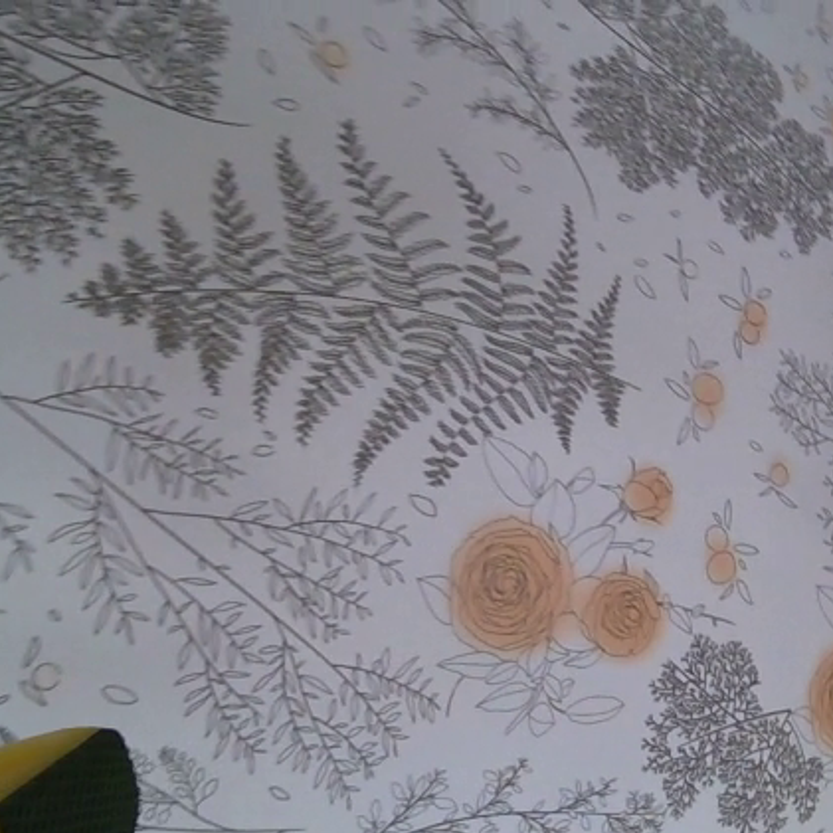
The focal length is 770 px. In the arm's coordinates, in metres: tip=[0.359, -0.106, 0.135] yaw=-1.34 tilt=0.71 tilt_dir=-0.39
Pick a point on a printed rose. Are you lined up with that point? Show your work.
Printed rose: pixel (511, 572)
Spot straight below the gripper: (296, 652)
Gap right in the image ≈ 0.063 m
Gap up in the image ≈ 0.019 m
Image right, in the arm's axes = (cos(yaw), sin(yaw)) = (cos(-1.34), sin(-1.34)) = (0.229, -0.973)
Image up, in the arm's axes = (-sin(yaw), cos(yaw)) = (0.973, 0.229)
Move = gap right * image right + gap up * image up = 0.063 * (0.229, -0.973) + 0.019 * (0.973, 0.229) = (0.033, -0.057) m
Goal = tip + move = (0.359, -0.106) + (0.033, -0.057) = (0.392, -0.163) m
Length of the move = sqrt(0.033^2 + (-0.057)^2) = 0.066 m
Lined up (within 0.02 m)? 0.066 >= 0.02, so no
